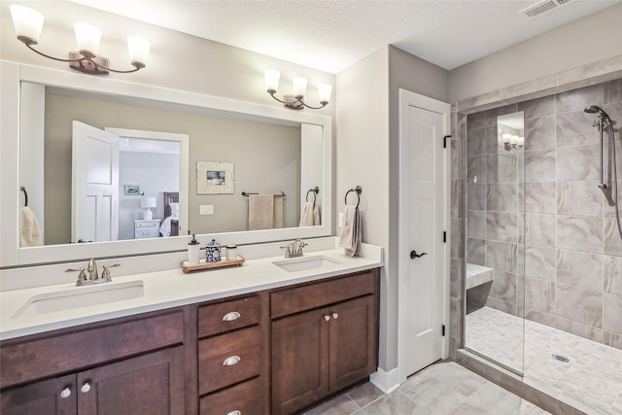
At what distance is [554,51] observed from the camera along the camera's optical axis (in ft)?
6.08

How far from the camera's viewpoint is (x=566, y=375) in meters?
2.14

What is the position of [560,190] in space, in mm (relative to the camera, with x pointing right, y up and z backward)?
(2458, 163, -2785)

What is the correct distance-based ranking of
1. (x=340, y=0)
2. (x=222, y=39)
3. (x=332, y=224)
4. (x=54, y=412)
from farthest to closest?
(x=332, y=224) > (x=222, y=39) > (x=340, y=0) > (x=54, y=412)

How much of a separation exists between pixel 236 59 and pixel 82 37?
0.90 m

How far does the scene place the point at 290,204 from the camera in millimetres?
2334

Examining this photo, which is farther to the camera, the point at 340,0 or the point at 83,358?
the point at 340,0

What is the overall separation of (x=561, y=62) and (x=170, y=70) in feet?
8.33

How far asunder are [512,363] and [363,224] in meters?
1.58

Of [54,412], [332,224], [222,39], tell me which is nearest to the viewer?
[54,412]

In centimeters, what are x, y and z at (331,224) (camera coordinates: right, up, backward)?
(19, -15, -251)

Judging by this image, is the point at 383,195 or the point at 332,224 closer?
the point at 383,195

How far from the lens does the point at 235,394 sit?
152 cm

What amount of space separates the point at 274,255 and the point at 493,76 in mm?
2187

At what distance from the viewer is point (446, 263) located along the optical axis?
2.43 m

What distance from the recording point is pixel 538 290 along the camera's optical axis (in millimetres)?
2955

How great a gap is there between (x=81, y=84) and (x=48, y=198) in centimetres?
67

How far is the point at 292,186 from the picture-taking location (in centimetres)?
235

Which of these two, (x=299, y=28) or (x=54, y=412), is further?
(x=299, y=28)

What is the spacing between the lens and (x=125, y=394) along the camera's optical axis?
4.15 ft

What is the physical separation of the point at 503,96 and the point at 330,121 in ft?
4.32

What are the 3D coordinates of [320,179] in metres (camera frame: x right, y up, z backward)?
(0.08, 0.25, -2.47)

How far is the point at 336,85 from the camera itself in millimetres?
2527
